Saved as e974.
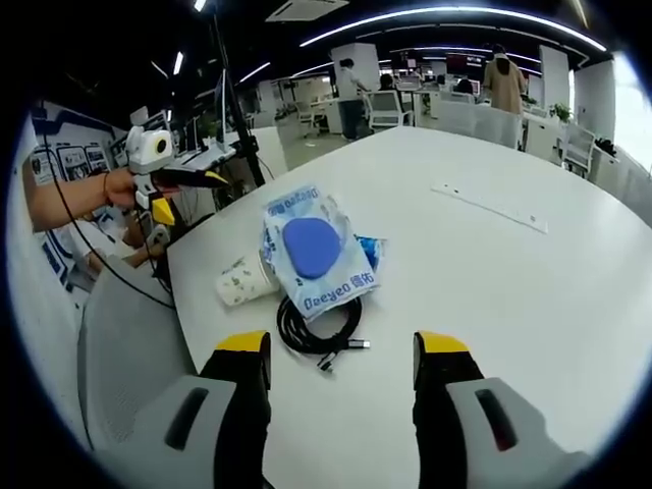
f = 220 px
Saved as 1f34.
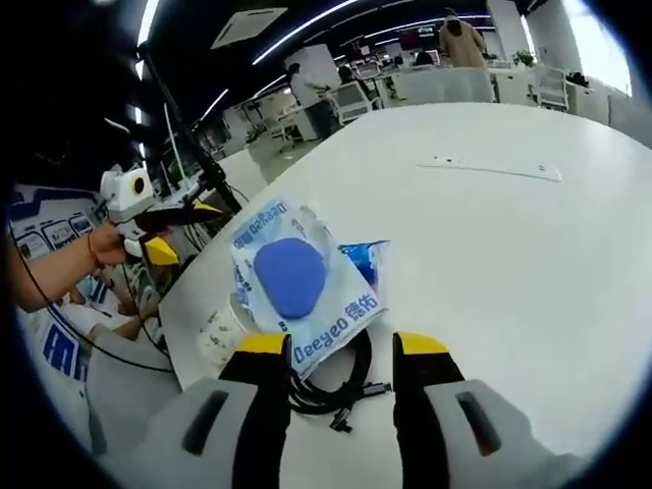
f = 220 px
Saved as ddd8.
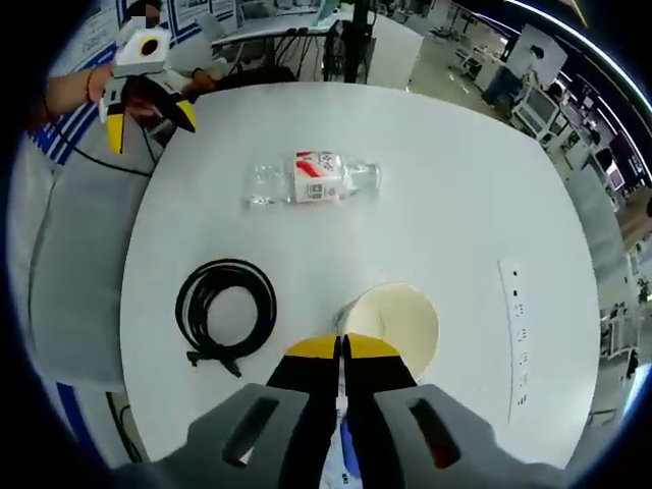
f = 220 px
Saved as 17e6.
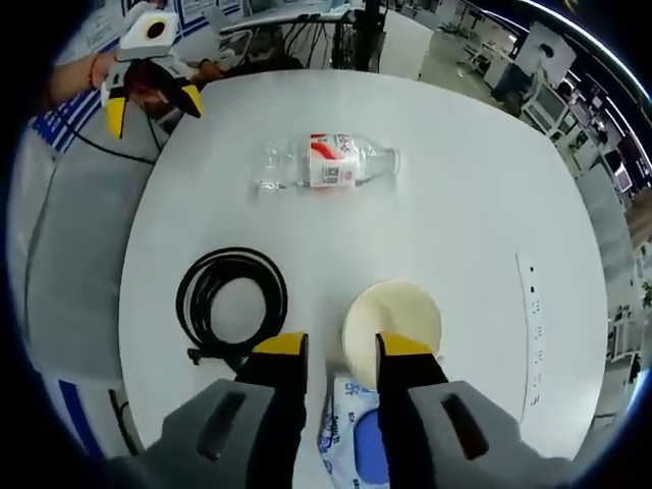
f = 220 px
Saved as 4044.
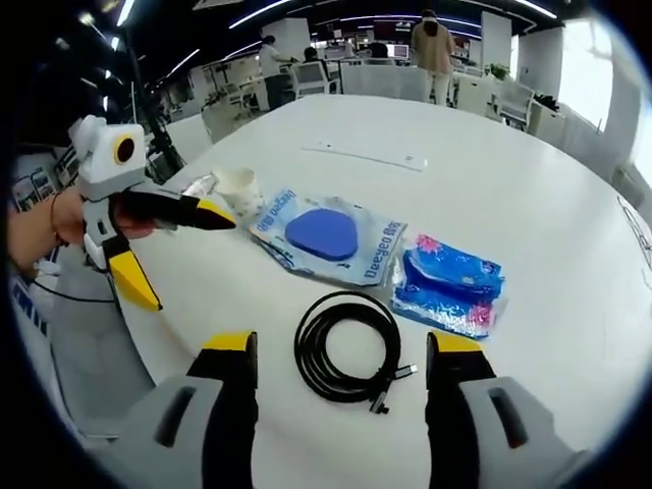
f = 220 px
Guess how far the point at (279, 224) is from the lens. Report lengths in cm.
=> 32.1 centimetres
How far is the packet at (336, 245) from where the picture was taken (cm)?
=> 27.9 centimetres
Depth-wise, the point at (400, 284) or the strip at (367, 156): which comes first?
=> The point at (400, 284)
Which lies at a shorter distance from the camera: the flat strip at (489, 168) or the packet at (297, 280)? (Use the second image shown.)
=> The packet
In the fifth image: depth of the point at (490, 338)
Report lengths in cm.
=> 17.9 centimetres
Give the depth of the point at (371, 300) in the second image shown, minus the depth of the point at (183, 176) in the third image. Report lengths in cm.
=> -8.1 centimetres
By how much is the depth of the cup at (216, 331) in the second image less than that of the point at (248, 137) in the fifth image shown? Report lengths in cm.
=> 46.2 centimetres
